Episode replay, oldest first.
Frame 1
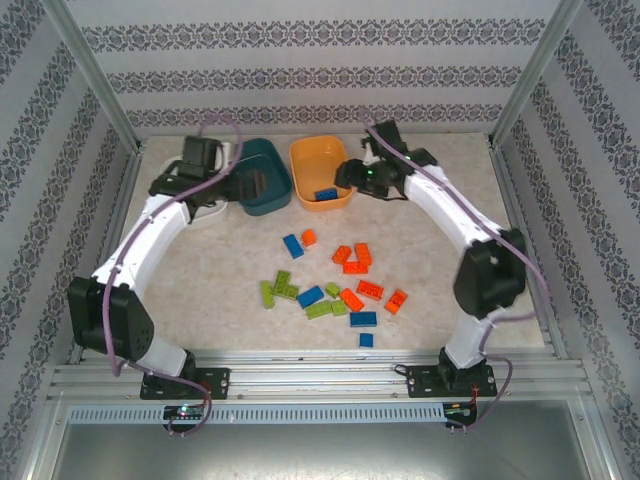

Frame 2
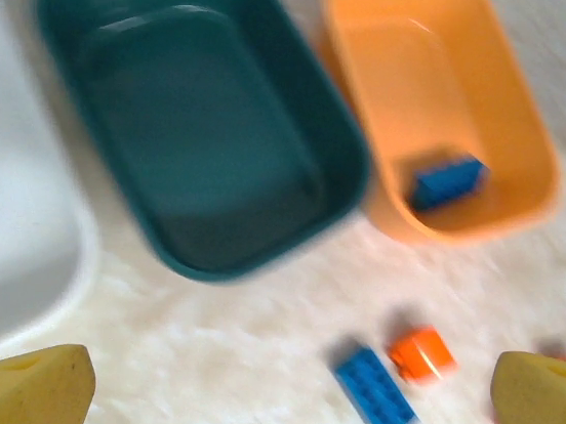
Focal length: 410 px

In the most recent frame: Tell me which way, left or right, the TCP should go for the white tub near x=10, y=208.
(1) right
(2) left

(2) left

